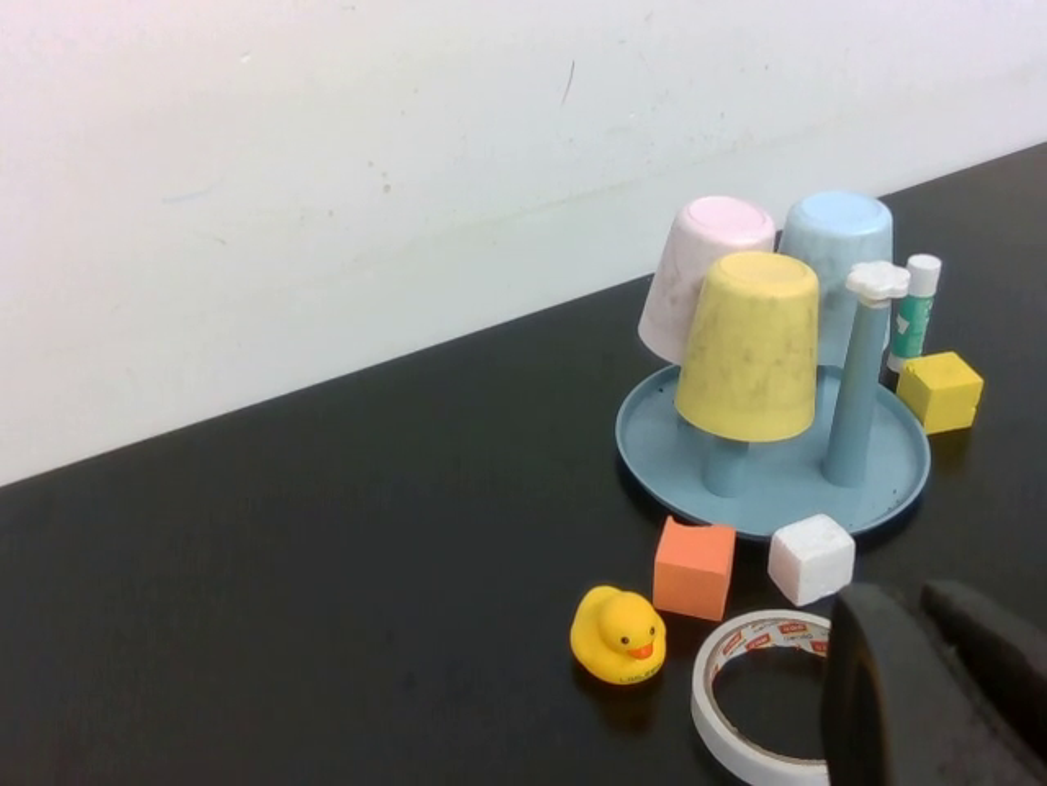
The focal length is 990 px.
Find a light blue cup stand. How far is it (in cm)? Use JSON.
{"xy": [898, 475], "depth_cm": 63.3}
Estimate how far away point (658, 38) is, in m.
0.759
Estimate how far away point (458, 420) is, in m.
0.695
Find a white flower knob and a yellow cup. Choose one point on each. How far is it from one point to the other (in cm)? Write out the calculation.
White flower knob: at (879, 284), depth: about 54.1 cm
Yellow cup: at (751, 347), depth: about 52.5 cm
Difference in the image plane: about 8.0 cm
Depth difference = 54.1 - 52.5 = 1.6 cm
Distance = sqrt(difference in the image plane^2 + depth difference^2) = sqrt(8.0^2 + 1.6^2) = 8.2 cm
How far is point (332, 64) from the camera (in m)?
0.619
